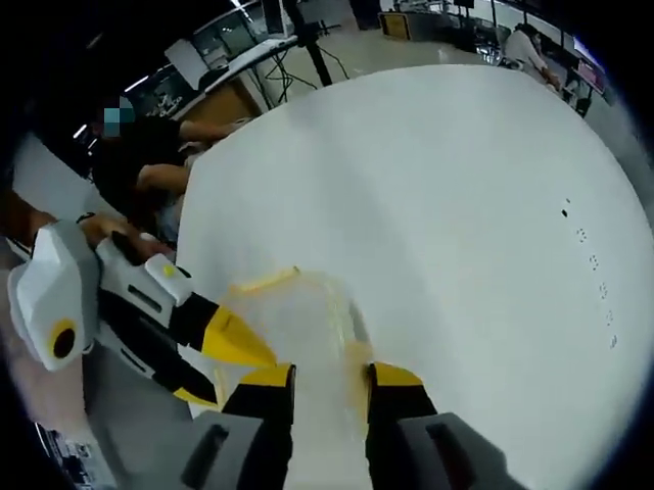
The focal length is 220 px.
How far does the camera sit from pixel [434, 262]? I need it in cm. Roughly is fine. 19
distance camera pixel [398, 150]
I need it in cm. Roughly is fine. 25
What is the distance between the camera and pixel [368, 227]? I need it in cm. Roughly is fine. 22
Less than 14 centimeters from the camera: is that where pixel [269, 294] is? (Y/N) N
Give the depth of pixel [418, 161] relative to the camera. I need it in cm. Roughly is fine. 23
Not the pixel distance, the real one: how far is pixel [434, 262] from pixel [269, 294]? I need it in cm. Roughly is fine. 17
